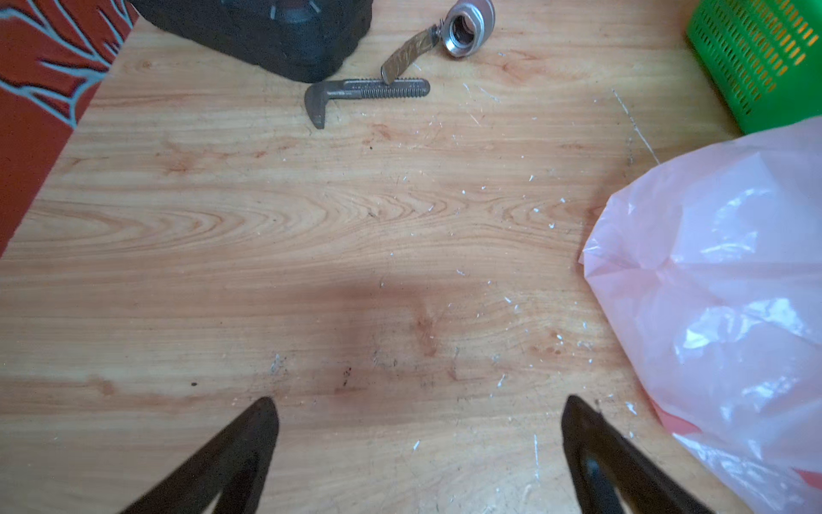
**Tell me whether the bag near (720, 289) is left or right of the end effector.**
right

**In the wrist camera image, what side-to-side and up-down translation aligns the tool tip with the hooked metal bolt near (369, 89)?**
left 0.044 meters; up 0.090 meters

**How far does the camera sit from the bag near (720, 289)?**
0.145 meters

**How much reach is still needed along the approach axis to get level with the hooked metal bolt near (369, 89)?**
0.263 meters

